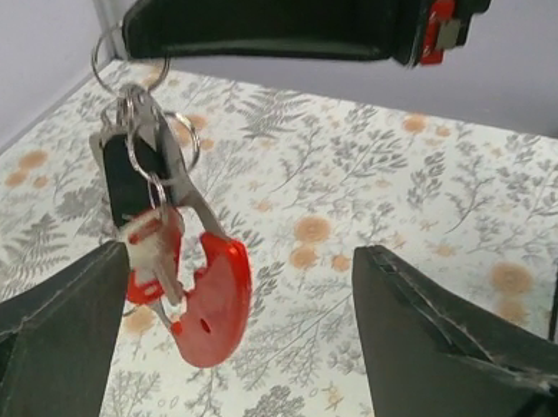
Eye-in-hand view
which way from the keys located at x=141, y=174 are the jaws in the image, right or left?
right
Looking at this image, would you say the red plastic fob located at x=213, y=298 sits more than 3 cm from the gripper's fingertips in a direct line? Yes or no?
yes
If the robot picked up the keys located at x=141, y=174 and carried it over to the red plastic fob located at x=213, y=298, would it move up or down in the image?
down
